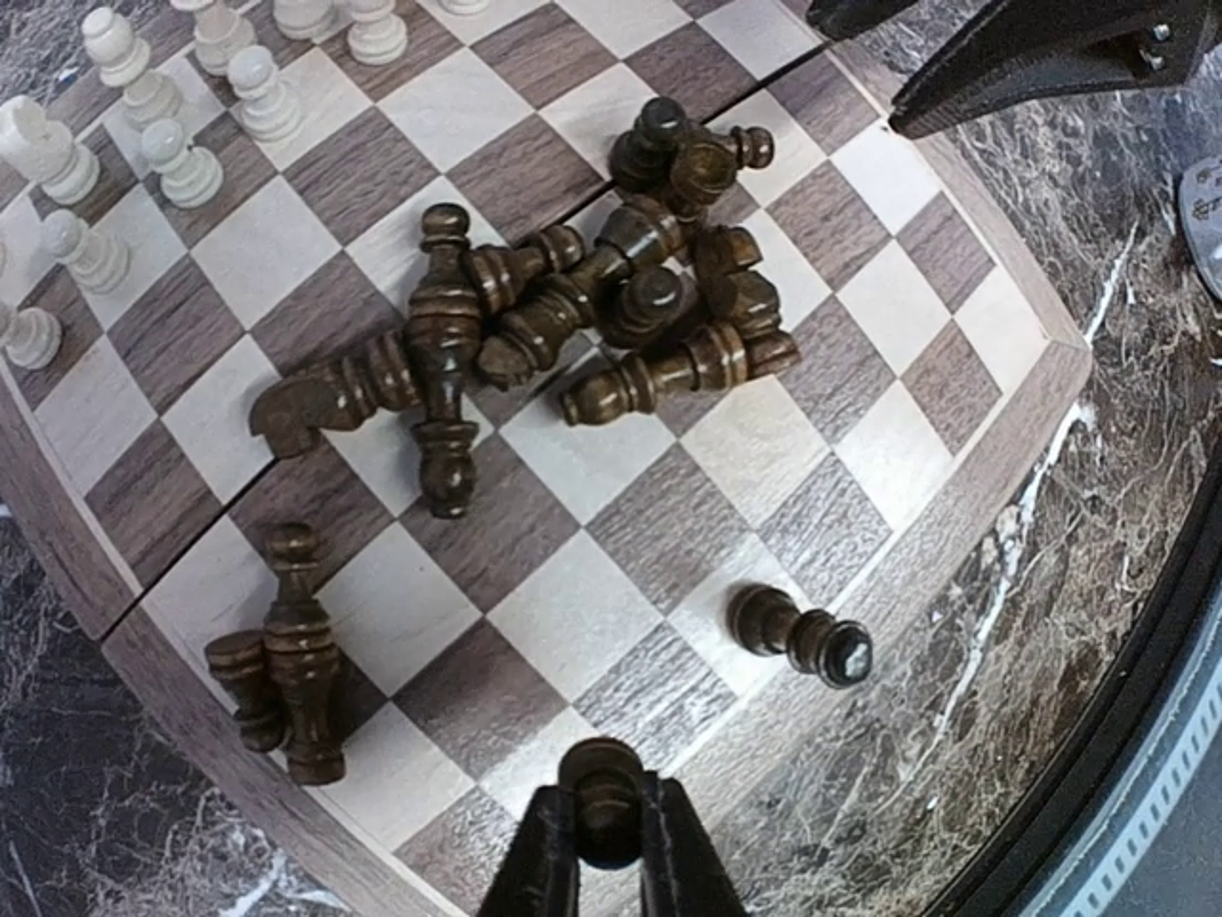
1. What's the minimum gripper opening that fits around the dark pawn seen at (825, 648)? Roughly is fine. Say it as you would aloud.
Eleven millimetres.
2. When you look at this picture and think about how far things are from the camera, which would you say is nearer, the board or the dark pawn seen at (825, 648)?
The dark pawn.
